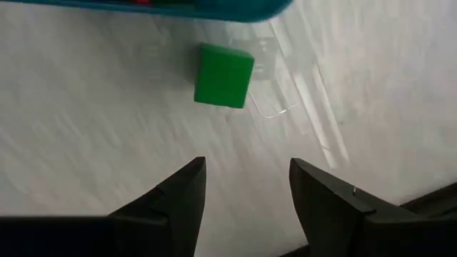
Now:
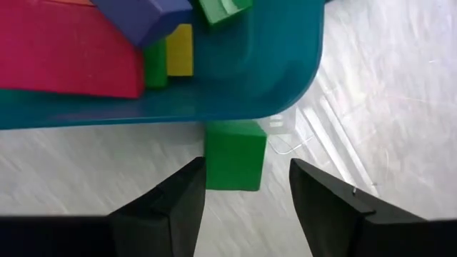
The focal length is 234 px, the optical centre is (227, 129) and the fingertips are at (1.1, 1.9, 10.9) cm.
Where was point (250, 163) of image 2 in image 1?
[238, 84]
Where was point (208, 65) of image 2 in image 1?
out of view
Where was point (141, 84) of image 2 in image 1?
out of view
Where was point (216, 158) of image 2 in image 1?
[207, 74]
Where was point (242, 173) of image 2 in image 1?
[229, 91]
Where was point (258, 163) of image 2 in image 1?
[245, 85]
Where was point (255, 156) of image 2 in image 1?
[243, 78]
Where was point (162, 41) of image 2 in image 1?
out of view
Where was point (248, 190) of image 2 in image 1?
[233, 106]
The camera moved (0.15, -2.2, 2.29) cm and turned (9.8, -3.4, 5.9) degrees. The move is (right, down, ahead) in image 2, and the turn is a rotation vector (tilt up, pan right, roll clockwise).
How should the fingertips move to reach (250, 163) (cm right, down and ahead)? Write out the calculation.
Same point in image 1: (238, 84)
Lens distortion: small
With the camera's turn undone = (238, 84) rotated by (-9.8, 3.4, -5.9) degrees = (249, 123)
Parallax in y = 123 - 163 = -40 px
Pixels from centre = 123 - 129 = -6 px
Depth = (focal length * move down - pixels from centre * move ahead) / parallax = (234 * (-2.2) - (-6) * 2.29) / (-40) = (-514.8 - (-13.74)) / (-40) = -501.06 / (-40) = 12.5 cm
Right of the camera = (x - centre x) * depth / focal length = (250 - 227) * 12.5 / 234 = 1.2 cm
Down from the camera = (y - centre y) * depth / focal length = (163 - 129) * 12.5 / 234 = 1.8 cm
Offset = (right, down, depth) - fingertips = (1.2, 1.8, 12.5) - (1.1, 1.9, 10.9) = (0.1, -0.1, 1.6) cm
If I closed now, would that point be between the fingertips? maybe
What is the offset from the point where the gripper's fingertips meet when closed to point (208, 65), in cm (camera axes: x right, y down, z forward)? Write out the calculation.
Same point in image 1: out of view, so can't triangulate
Depth by eye: about 13.0 cm
Right of the camera = (x - centre x) * depth / focal length = (208 - 227) * 13.0 / 234 = -1.1 cm
Down from the camera = (y - centre y) * depth / focal length = (65 - 129) * 13.0 / 234 = -3.6 cm
Offset = (right, down, depth) - fingertips = (-1.1, -3.6, 13.0) - (1.1, 1.9, 10.9) = (-2.2, -5.5, 2.1) cm
If I closed now, would that point be between the fingertips? no
